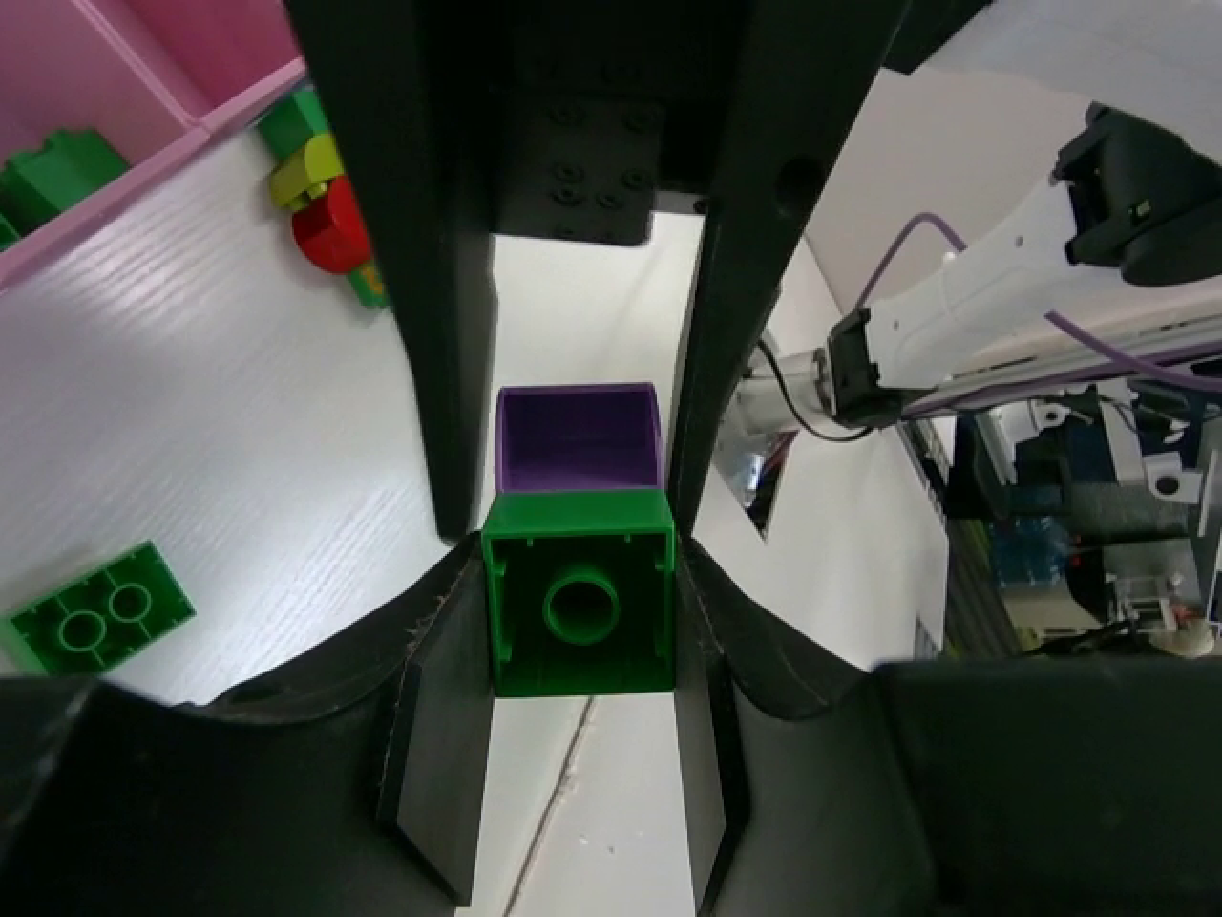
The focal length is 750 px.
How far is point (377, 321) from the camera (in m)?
0.38
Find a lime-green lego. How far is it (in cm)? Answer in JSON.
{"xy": [48, 180], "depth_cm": 24.5}
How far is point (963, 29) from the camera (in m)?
0.21
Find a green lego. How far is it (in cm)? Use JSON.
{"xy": [294, 119], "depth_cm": 33.7}
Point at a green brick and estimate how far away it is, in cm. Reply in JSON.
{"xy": [579, 562], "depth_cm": 12.6}
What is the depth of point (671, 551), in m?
0.12
